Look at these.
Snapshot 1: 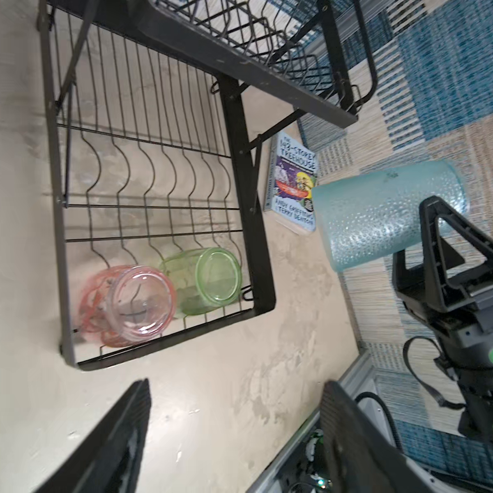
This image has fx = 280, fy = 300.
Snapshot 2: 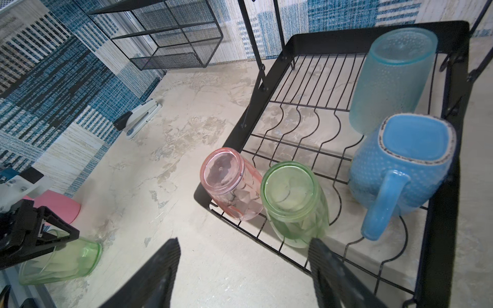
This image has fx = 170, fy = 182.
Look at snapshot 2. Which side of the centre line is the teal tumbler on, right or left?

right

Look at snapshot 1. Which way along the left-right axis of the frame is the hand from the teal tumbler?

left

